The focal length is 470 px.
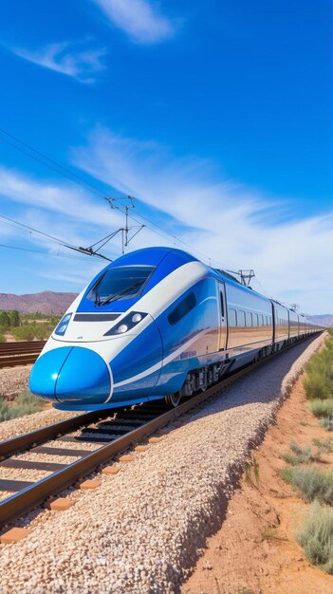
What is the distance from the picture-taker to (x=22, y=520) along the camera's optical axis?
455cm

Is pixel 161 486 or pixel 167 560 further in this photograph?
pixel 161 486

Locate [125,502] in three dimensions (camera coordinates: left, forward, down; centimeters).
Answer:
(41, 472, 208)

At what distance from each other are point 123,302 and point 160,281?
0.91 m

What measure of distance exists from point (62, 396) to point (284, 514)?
138 inches

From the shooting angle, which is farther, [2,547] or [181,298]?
[181,298]

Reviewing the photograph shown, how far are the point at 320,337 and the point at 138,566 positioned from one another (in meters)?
70.5

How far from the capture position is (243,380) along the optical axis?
51.0 ft

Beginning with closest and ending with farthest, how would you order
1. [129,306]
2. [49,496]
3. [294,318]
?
[49,496] → [129,306] → [294,318]

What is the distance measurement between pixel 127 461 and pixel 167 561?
277 centimetres

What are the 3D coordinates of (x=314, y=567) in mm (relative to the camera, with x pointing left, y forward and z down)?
(-1423, 4473, 2603)

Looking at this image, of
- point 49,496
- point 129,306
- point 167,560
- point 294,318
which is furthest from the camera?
point 294,318

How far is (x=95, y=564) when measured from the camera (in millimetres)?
3523

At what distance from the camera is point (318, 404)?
12805mm

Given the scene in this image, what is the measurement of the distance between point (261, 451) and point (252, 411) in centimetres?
227

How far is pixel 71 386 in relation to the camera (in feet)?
22.9

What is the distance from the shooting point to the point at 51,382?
23.3 feet

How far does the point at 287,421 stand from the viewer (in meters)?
10.8

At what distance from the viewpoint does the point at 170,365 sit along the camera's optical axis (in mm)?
8477

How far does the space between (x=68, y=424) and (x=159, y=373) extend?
1803 millimetres

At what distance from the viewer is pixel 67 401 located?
283 inches

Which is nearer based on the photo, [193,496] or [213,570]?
[213,570]

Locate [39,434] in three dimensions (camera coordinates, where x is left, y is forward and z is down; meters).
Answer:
(1.98, 7.25, 2.14)
